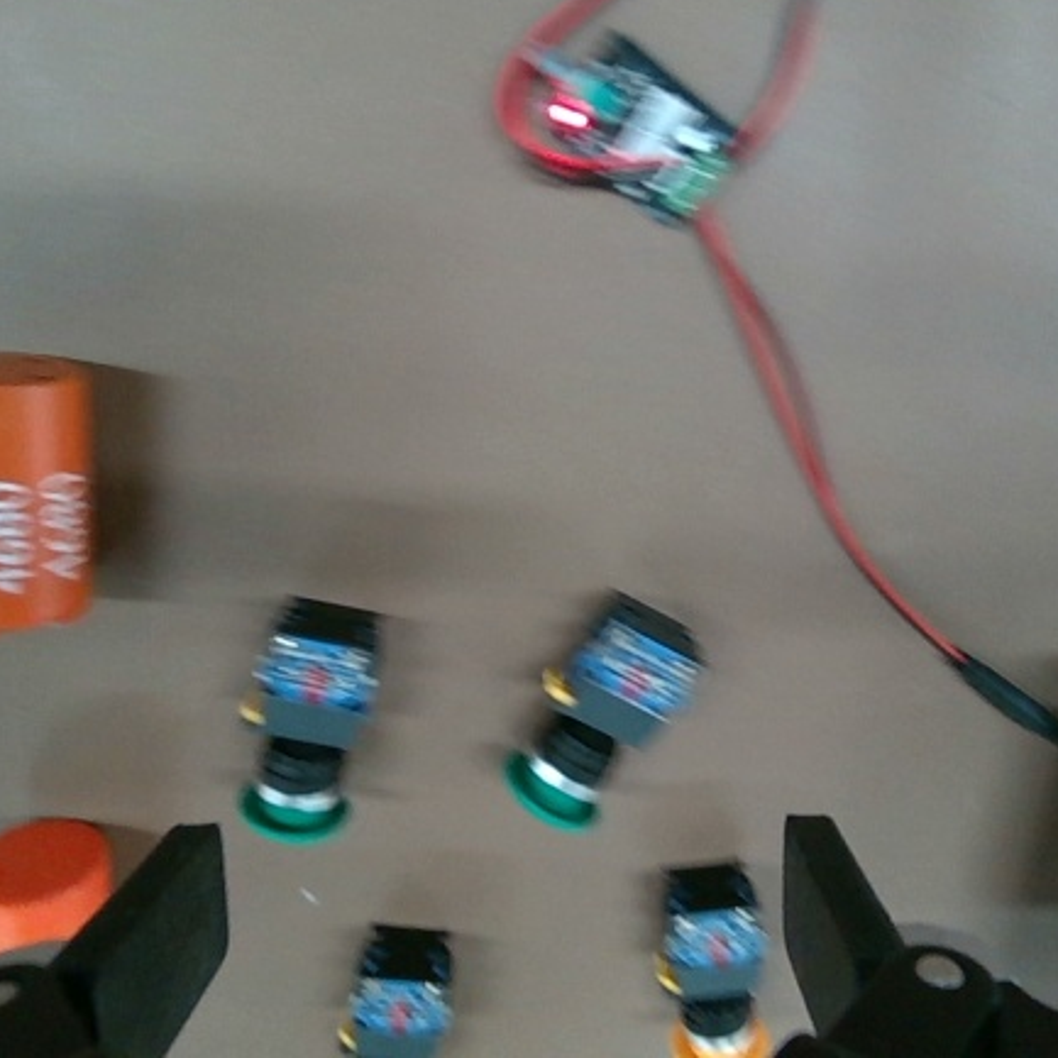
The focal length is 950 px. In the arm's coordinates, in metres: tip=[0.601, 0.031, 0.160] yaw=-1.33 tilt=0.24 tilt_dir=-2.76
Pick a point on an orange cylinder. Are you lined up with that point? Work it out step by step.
Orange cylinder: at (1, 421)
Going straight down, the gripper lands at: (520, 503)
Gap right in the picture ≈ -0.148 m
Gap up in the picture ≈ 0.044 m
Picture right, in the arm's axes = (cos(yaw), sin(yaw)) = (cos(-1.33), sin(-1.33)) = (0.238, -0.971)
Picture up, in the arm's axes = (-sin(yaw), cos(yaw)) = (0.971, 0.238)
Move = gap right × picture right + gap up × picture up = -0.148 × (0.238, -0.971) + 0.044 × (0.971, 0.238) = (0.007, 0.154) m
Target = tip + move = (0.601, 0.031) + (0.007, 0.154) = (0.608, 0.185) m
Length of the move = √(0.007² + 0.154²) = 0.154 m
Lined up (within 0.02 m)? 0.154 ≥ 0.02, so no
